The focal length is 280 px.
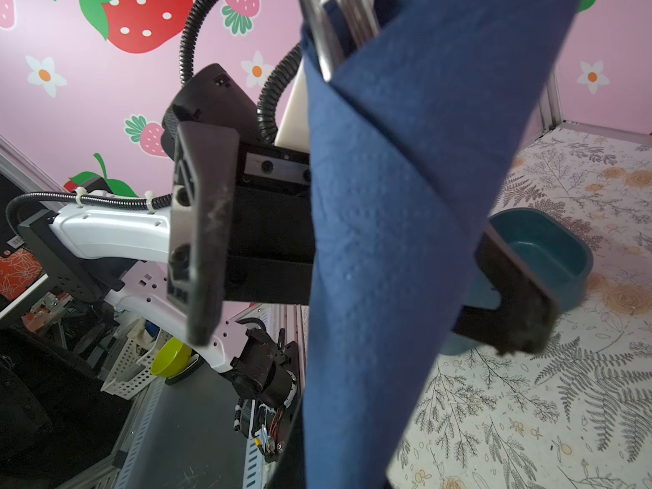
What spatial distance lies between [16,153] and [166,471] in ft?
2.19

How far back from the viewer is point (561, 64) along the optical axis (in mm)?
573

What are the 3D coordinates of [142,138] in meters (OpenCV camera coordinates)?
(-0.383, -0.209, 0.586)

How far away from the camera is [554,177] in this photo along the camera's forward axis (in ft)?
1.74

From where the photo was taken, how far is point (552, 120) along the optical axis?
647 millimetres

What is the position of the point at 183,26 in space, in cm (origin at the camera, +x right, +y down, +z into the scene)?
(-26.1, -37.5, 50.7)

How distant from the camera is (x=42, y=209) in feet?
0.98

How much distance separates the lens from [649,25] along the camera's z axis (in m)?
0.41

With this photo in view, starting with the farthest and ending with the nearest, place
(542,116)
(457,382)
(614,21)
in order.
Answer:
(542,116) → (614,21) → (457,382)

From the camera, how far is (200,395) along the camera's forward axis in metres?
0.68

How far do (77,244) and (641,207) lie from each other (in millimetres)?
738

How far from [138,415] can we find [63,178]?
58.3 centimetres

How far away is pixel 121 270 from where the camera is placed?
0.36 m

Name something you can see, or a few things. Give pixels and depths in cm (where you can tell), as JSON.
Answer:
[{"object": "slender pale grey glossy utensils", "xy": [322, 38]}, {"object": "dark teal oblong plastic tub", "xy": [540, 252], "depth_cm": 43.5}]

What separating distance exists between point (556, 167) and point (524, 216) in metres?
0.20

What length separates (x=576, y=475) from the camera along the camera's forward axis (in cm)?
27.3

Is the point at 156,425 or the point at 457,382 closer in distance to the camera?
the point at 457,382
